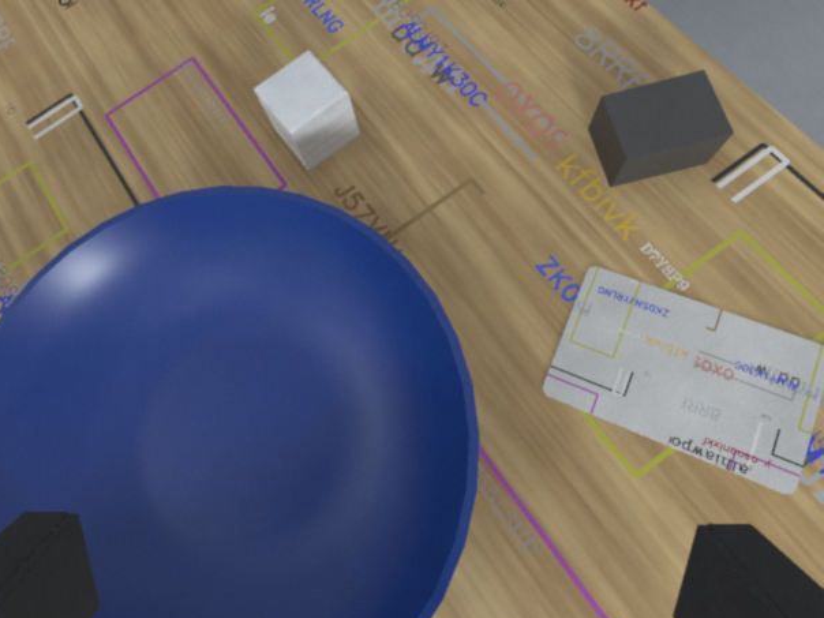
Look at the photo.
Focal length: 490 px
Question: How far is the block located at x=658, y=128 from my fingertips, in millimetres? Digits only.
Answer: 179

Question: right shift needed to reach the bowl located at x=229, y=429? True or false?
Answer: false

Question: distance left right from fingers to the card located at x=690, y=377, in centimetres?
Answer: right: 10.7

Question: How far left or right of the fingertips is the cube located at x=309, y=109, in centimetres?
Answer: left: 3.2

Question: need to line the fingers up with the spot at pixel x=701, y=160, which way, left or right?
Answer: right

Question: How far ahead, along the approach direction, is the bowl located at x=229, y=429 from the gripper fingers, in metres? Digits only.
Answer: 0.099

